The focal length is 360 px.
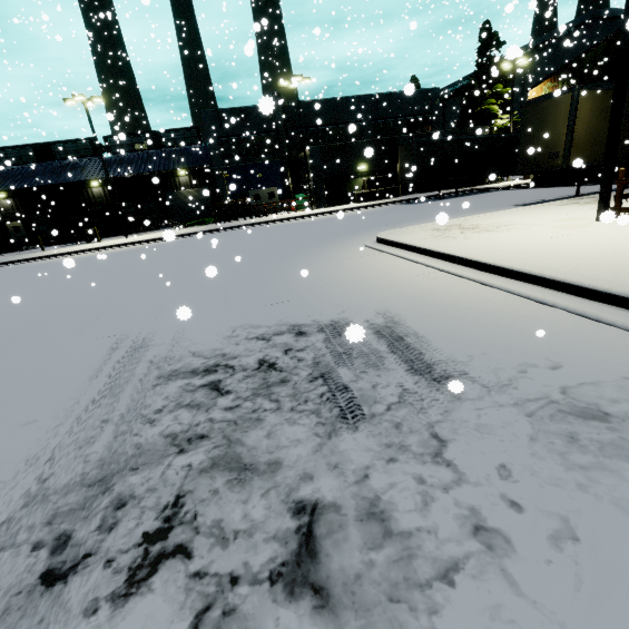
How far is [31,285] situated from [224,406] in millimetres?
14330

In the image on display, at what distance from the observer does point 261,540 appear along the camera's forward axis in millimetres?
2208

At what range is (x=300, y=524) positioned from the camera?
2284 millimetres

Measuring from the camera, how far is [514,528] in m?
2.05

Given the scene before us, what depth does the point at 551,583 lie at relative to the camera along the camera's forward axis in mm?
1761

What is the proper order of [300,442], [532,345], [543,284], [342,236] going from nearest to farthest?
[300,442] → [532,345] → [543,284] → [342,236]

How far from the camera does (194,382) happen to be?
172 inches

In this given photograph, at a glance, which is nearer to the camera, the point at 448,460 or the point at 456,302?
the point at 448,460

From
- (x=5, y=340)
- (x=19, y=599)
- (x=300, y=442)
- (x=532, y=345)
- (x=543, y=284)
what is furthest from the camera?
(x=5, y=340)

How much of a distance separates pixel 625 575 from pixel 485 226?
1046 cm

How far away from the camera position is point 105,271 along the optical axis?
14.9m

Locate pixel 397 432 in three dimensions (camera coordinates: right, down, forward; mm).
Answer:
(704, 997, 2978)

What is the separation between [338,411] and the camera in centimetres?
338

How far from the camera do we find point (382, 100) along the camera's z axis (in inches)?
1488

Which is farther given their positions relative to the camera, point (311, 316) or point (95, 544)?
point (311, 316)

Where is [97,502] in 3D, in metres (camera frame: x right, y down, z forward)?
(-1.66, 1.44, 2.70)

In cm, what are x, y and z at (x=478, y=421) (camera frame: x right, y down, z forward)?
(138, 90, 298)

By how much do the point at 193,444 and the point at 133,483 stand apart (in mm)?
551

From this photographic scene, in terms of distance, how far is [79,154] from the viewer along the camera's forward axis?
41.8 m

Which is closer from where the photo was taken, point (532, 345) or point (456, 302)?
point (532, 345)

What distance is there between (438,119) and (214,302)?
4119cm

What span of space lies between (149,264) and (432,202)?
1939cm

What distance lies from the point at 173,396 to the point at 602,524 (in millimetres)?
3895
